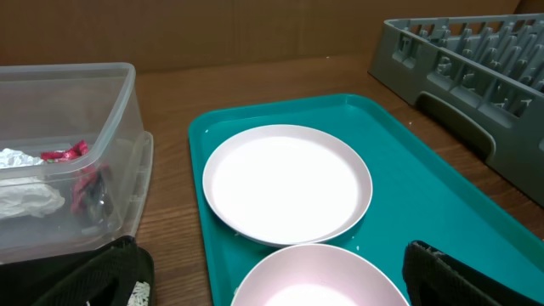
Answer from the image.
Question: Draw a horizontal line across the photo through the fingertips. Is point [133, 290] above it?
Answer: no

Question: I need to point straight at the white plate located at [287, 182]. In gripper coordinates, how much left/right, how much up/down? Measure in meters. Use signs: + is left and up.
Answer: -0.018, -0.099

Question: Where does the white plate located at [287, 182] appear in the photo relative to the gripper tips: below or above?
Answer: above

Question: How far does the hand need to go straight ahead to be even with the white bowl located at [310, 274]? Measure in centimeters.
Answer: 8.0

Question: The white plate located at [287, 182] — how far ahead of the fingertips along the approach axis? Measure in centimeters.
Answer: 20.3

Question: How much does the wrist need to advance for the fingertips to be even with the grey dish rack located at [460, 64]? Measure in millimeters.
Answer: 344

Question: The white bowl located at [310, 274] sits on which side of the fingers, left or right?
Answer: right

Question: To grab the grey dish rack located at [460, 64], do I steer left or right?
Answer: right

